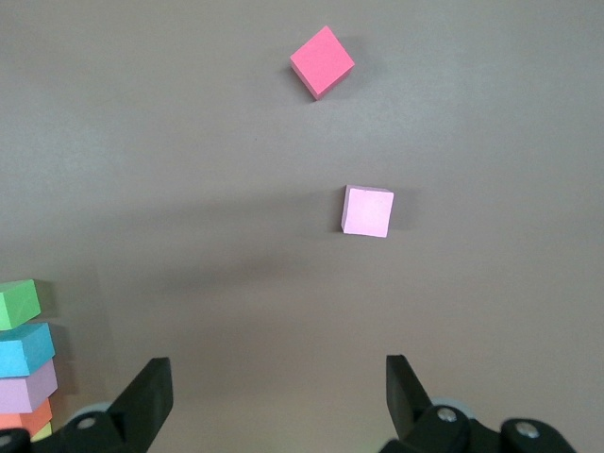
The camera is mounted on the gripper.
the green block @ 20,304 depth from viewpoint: 56 centimetres
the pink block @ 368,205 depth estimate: 49 centimetres
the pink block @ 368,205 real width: 6 centimetres
